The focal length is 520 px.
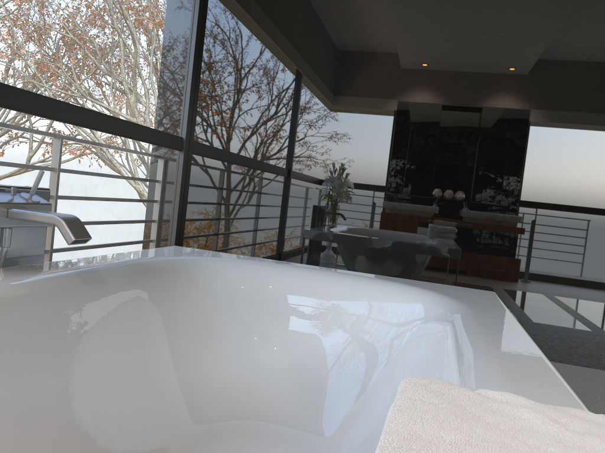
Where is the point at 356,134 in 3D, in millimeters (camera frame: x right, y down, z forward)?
(336, -541, 3252)

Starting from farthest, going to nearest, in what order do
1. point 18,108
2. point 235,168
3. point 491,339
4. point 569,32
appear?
point 235,168, point 569,32, point 18,108, point 491,339

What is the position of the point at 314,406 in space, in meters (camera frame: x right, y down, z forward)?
(0.04, 0.62, 1.75)

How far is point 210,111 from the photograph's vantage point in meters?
3.48

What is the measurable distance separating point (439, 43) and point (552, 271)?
149cm

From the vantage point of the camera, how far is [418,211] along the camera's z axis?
317 centimetres

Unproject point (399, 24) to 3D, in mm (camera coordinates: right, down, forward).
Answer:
(590, -1197, 3181)

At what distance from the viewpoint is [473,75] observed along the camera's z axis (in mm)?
3082

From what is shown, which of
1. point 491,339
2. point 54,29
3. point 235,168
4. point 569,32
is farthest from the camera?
point 54,29

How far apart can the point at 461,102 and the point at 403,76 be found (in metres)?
0.38

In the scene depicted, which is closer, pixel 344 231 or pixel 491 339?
pixel 491 339

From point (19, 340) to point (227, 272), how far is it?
0.88m

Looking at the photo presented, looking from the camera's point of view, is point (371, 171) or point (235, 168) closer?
point (371, 171)

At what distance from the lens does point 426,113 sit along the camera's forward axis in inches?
124

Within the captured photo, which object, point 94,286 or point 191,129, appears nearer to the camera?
point 94,286

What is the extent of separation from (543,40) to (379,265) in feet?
5.26

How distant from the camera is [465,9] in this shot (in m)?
3.09

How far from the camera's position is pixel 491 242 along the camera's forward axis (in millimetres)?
3074

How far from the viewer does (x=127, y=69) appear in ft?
57.0

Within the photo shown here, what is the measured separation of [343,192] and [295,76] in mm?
805

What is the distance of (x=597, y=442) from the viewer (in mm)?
350

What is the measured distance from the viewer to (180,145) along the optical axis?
3.45 m

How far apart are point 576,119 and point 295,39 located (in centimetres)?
173
